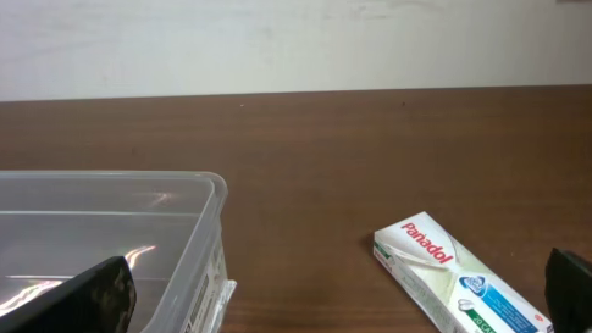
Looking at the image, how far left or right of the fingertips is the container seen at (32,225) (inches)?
8.6in left
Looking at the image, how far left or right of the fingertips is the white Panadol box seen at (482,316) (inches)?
3.8in right
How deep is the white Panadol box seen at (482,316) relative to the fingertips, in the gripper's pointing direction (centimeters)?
approximately 10.0cm
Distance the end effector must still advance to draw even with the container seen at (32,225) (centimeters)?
approximately 16.4cm
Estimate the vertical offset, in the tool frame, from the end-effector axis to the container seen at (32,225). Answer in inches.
4.5in down
